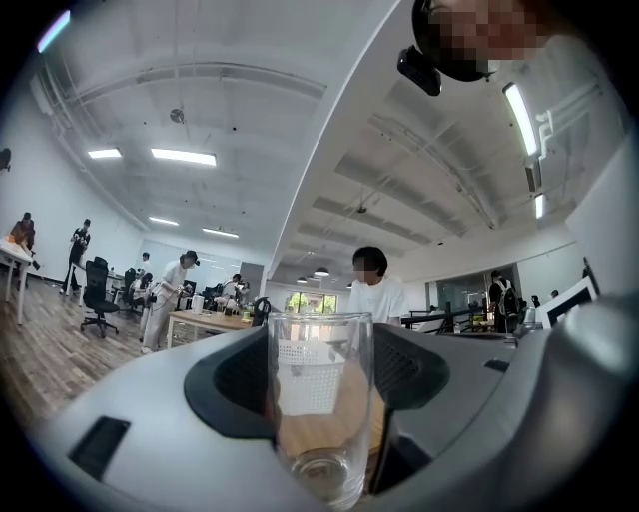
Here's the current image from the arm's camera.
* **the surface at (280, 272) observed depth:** 23 ft.
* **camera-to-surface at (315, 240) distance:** 21 ft.
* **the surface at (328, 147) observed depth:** 3 ft.
